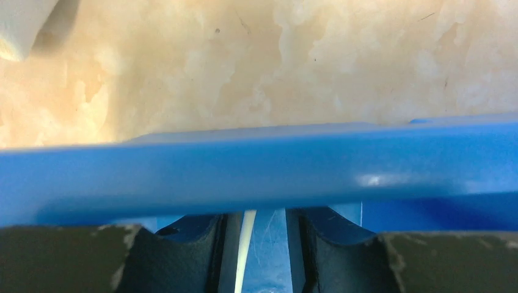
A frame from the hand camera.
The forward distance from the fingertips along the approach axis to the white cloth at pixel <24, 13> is 2.8cm.
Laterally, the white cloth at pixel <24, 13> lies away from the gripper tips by 9.7cm left.
